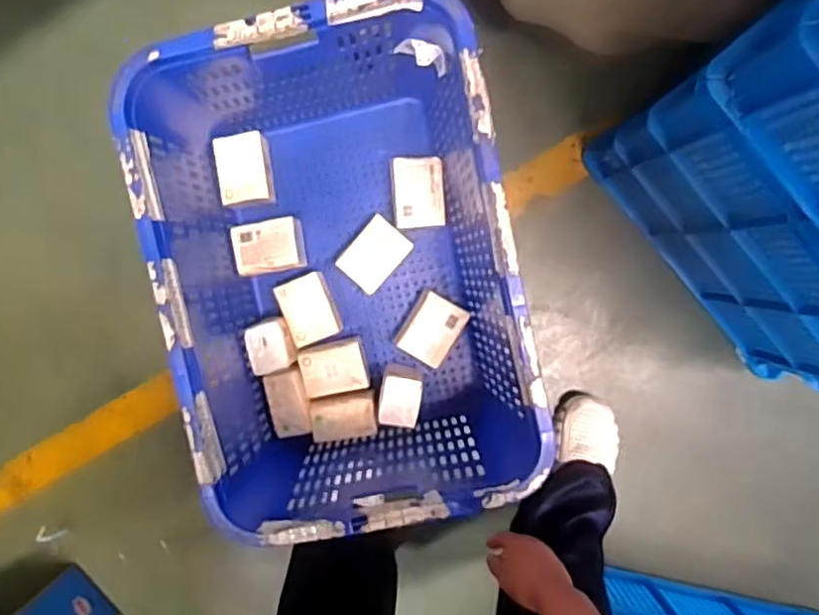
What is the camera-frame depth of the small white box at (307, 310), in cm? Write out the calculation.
Edge pixels: (295, 277), (321, 342)
Actual span across the line of sight ≈ 13.2 cm
Apparent span = √((321 - 295)² + (342 - 277)²) = 70 px
Focal length ≈ 640 px
Distance from the camera = focal length · actual span / apparent span = 640 · 13.2 / 70 = 120.7 cm
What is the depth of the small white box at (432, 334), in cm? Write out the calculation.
Edge pixels: (450, 300), (414, 359)
Actual span across the line of sight ≈ 12.8 cm
Apparent span = √((450 - 414)² + (359 - 300)²) = 69 px
Distance from the camera = focal length · actual span / apparent span = 640 · 12.8 / 69 = 118.7 cm
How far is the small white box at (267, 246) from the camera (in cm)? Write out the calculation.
Edge pixels: (232, 252), (302, 239)
Actual span across the line of sight ≈ 13.4 cm
Apparent span = √((302 - 232)² + (252 - 239)²) = 71 px
Distance from the camera = focal length · actual span / apparent span = 640 · 13.4 / 71 = 120.8 cm
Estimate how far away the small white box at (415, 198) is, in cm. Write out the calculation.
Edge pixels: (418, 157), (418, 229)
Actual span across the line of sight ≈ 13.0 cm
Apparent span = 229 - 157 = 72 px
Distance from the camera = focal length · actual span / apparent span = 640 · 13.0 / 72 = 115.6 cm
